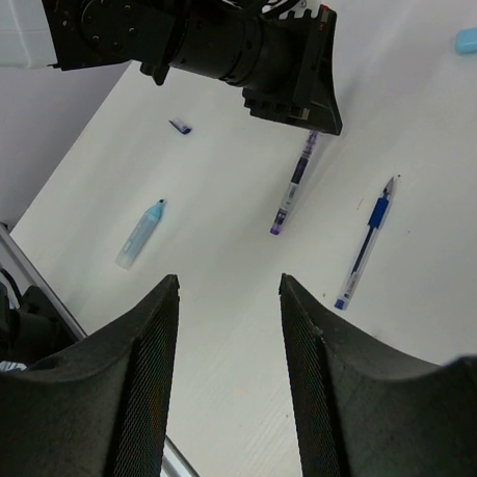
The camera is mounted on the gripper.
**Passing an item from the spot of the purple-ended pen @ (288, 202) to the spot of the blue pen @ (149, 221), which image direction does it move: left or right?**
left

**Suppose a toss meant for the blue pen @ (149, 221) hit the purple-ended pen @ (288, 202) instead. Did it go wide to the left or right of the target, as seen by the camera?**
right

